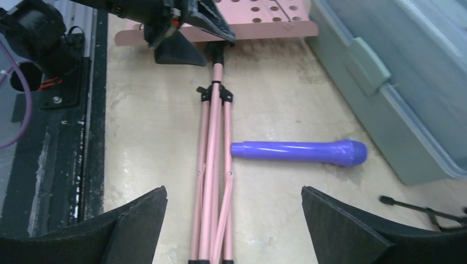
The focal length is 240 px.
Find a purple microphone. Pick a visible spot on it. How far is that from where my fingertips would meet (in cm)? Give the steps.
Where the fingertips would meet: at (233, 193), depth ≈ 14.6 cm
Purple microphone: at (344, 152), depth ≈ 40.3 cm
Forward = object depth - fingertip depth = 40.3 - 14.6 = 25.7 cm
Right of the fingertips ≈ 18.3 cm
Down from the fingertips ≈ -0.6 cm
Total distance = √(forward² + right² + down²) = √(25.7² + 18.3² + (-0.6)²) = 31.6 cm
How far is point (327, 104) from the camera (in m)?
0.496
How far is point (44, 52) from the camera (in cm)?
42.2
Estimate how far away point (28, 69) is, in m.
0.487
